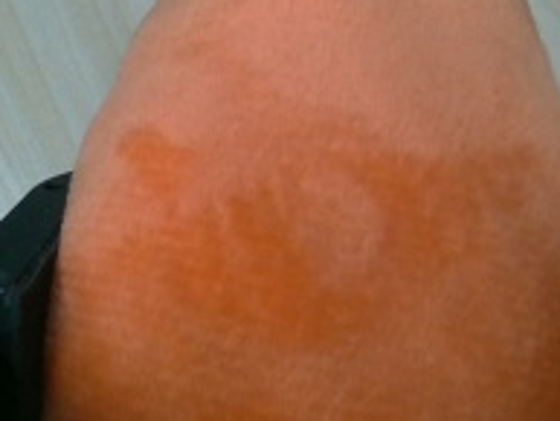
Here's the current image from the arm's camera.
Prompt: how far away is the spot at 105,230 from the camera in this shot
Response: 66 millimeters

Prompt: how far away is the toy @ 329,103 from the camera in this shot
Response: 65 millimeters

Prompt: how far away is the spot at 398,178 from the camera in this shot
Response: 64 millimeters

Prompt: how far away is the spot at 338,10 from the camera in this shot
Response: 69 millimeters

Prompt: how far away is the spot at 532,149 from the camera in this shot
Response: 72 millimeters

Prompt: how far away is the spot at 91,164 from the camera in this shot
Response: 71 millimeters

